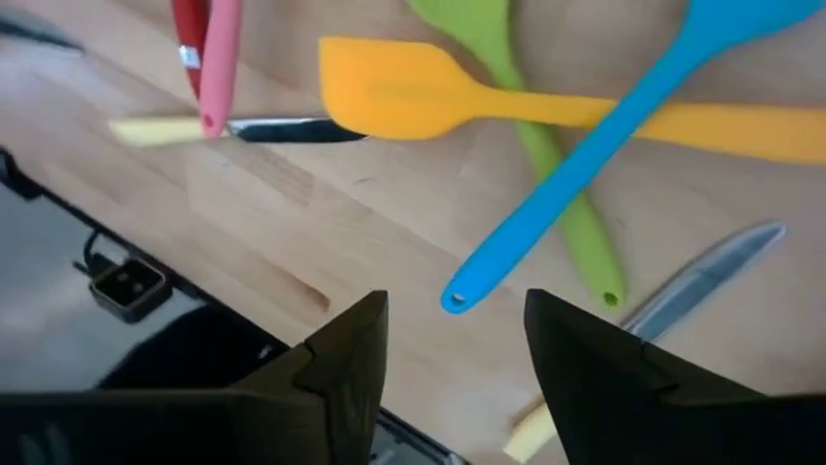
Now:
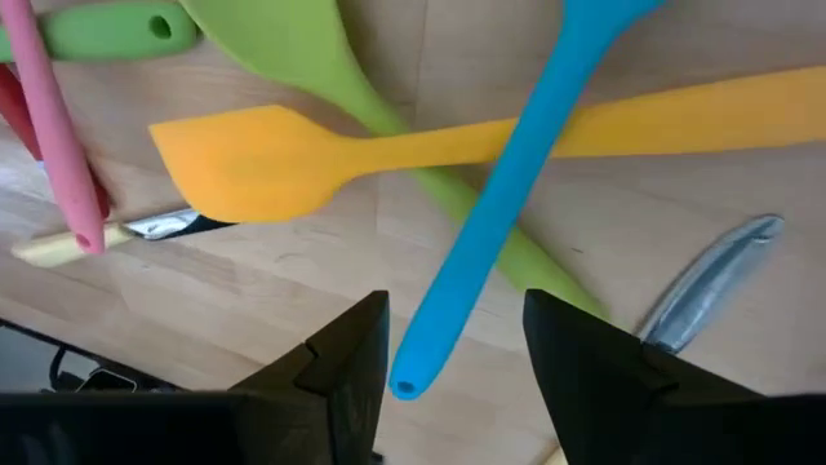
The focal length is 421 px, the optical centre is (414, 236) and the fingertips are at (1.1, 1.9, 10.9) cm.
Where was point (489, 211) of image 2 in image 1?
[567, 173]
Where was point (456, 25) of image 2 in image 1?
[591, 15]
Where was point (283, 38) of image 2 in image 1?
out of view
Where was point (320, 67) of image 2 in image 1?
[480, 24]
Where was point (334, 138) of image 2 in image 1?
[471, 82]
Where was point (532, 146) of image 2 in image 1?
[621, 125]
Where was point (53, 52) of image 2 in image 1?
out of view
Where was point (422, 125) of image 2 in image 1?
[538, 88]
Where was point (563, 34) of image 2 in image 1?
[676, 39]
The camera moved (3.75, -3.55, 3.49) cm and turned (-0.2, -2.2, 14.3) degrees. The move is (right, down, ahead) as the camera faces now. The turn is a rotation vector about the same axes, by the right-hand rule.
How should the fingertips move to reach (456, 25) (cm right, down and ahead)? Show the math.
Match in image 1: (591, 15)
Lens distortion: small
Corrected for the turn = (591, 15) rotated by (0.2, 2.2, -14.3) degrees = (549, -30)
Disparity in x = 549 - 456 = 93 px
Pixels from centre = 549 - 414 = 135 px
Depth = (focal length * move right - pixels from centre * move ahead) / disparity = (421 * 3.75 - 135 * 3.49) / 93 = (1578.75 - 471.15) / 93 = 1107.6 / 93 = 11.9 cm
Right of the camera = (x - centre x) * depth / focal length = (456 - 414) * 11.9 / 421 = 1.2 cm
Down from the camera = (y - centre y) * depth / focal length = (25 - 236) * 11.9 / 421 = -6.0 cm
From the fingertips = (right, down, depth) - fingertips = (1.2, -6.0, 11.9) - (1.1, 1.9, 10.9) = (0.1, -7.9, 1.0) cm
Between the fingers? no
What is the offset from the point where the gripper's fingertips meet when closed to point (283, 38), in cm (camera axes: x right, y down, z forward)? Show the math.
Match in image 1: out of view, so can't triangulate
Depth by eye ≈ 12.1 cm
Right of the camera = (x - centre x) * depth / focal length = (283 - 414) * 12.1 / 421 = -3.8 cm
Down from the camera = (y - centre y) * depth / focal length = (38 - 236) * 12.1 / 421 = -5.7 cm
From the fingertips = (right, down, depth) - fingertips = (-3.8, -5.7, 12.1) - (1.1, 1.9, 10.9) = (-4.9, -7.6, 1.2) cm
Between the fingers? no
